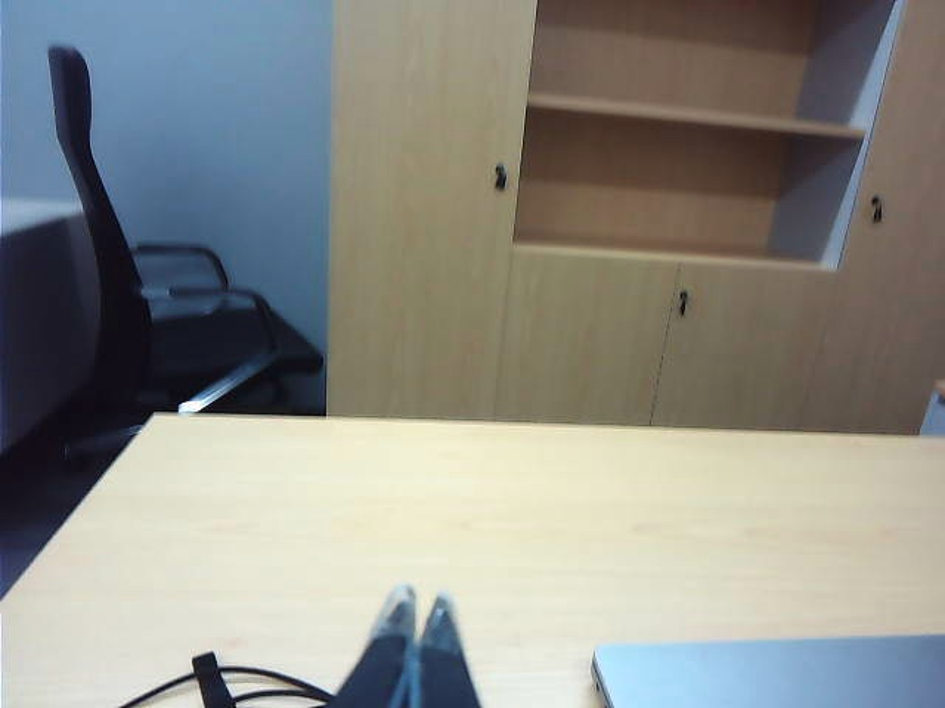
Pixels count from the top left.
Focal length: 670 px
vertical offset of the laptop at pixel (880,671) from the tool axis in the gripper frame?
Go 11.8 inches down.

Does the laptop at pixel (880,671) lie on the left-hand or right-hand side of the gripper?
Looks like right.

